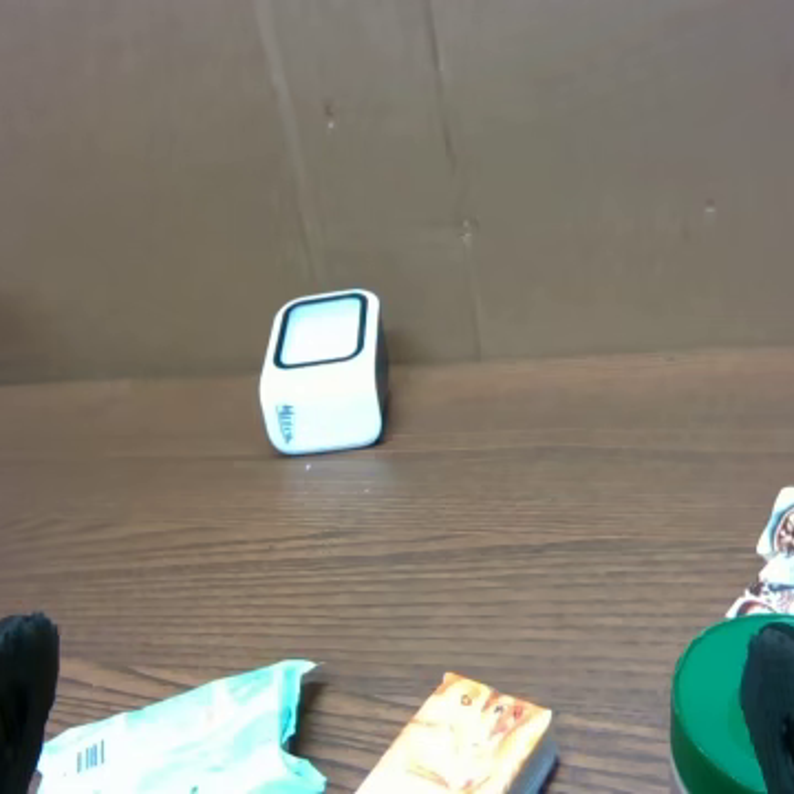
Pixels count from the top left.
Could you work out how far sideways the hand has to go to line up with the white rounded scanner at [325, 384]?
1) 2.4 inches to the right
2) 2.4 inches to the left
2)
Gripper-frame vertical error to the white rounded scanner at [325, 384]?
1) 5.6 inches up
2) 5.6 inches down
2)
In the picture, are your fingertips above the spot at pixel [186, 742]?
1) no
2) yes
2)
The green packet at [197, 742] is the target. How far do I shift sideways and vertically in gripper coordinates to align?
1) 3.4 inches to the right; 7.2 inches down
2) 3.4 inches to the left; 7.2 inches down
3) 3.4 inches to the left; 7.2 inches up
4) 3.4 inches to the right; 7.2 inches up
2)
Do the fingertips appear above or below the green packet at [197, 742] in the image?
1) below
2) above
2)
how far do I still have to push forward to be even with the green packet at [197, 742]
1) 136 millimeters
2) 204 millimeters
1)
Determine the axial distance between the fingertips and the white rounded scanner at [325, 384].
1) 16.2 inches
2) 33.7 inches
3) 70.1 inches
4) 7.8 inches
1)
